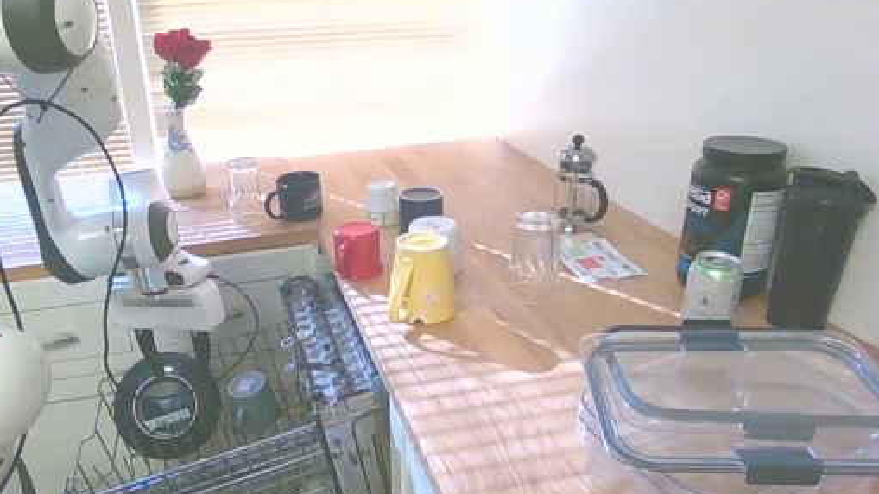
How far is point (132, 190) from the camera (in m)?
0.97
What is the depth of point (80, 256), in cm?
91.5
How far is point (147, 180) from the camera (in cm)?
99.6
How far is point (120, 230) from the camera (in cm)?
91.6
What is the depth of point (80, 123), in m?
0.76
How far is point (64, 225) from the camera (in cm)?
90.8
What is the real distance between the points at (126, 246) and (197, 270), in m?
0.14
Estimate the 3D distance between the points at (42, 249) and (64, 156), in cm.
17.1
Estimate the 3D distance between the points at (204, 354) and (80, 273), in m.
0.25
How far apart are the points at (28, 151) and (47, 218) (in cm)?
11.0
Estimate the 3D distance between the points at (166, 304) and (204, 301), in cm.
7.7
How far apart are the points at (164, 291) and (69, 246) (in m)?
0.18
